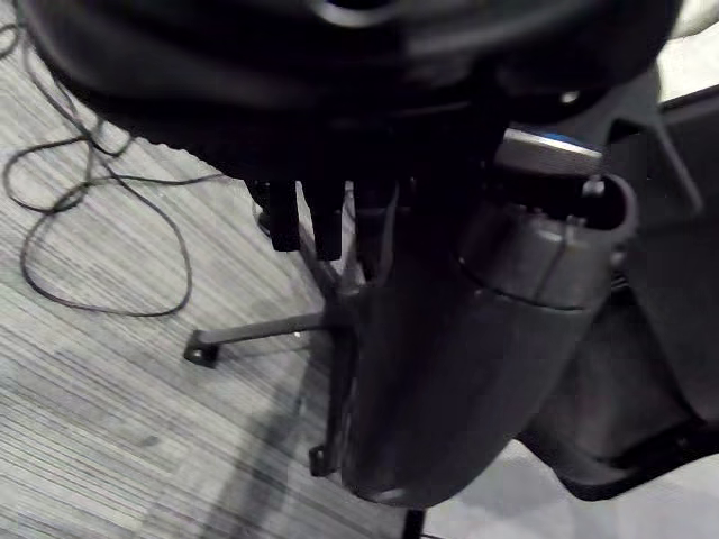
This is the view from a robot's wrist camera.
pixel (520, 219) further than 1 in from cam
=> Yes
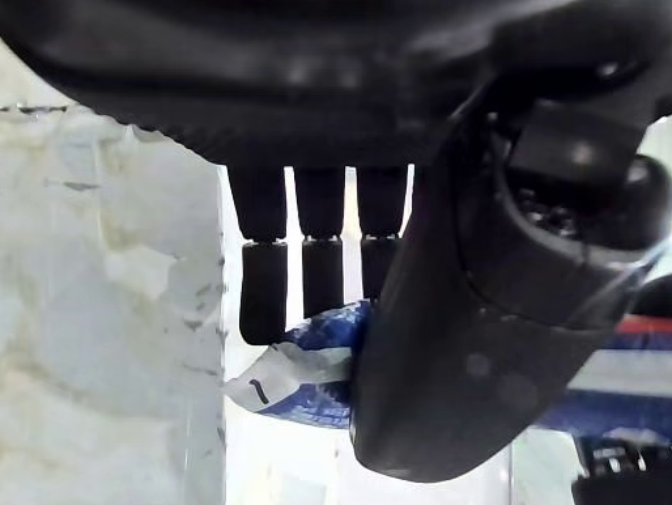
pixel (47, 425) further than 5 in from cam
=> Yes
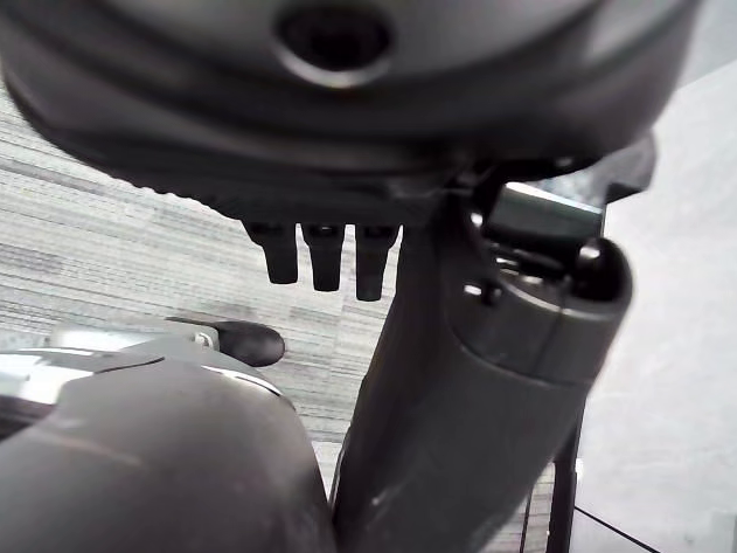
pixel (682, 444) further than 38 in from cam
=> No
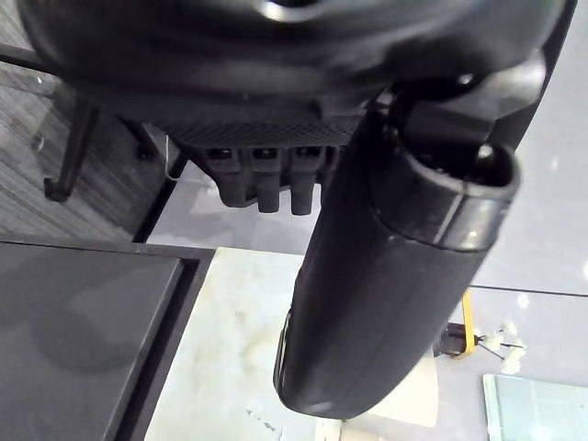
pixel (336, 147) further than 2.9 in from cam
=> Yes
